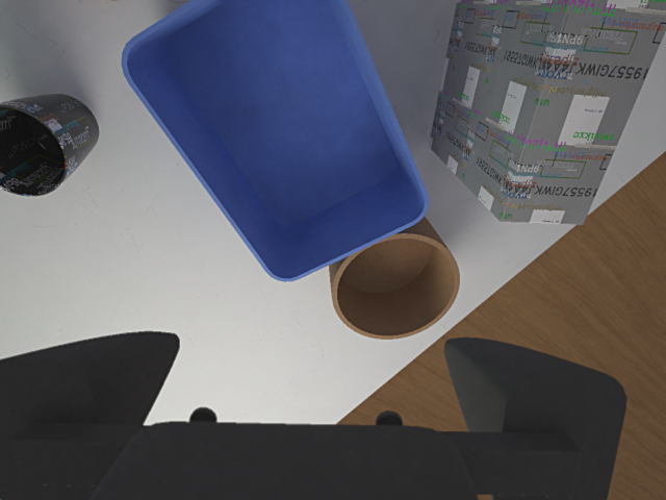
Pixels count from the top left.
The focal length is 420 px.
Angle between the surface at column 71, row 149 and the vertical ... 2 degrees
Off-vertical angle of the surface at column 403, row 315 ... 1 degree
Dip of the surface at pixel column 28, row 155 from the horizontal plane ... 84 degrees
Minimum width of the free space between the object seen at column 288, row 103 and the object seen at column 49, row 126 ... 7 cm
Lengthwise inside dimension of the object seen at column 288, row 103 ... 19 cm
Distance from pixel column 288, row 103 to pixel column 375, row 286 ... 22 cm
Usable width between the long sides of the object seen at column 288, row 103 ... 13 cm
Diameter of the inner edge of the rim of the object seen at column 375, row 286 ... 11 cm
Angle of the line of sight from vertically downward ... 31 degrees
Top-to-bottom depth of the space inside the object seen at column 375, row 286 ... 7 cm
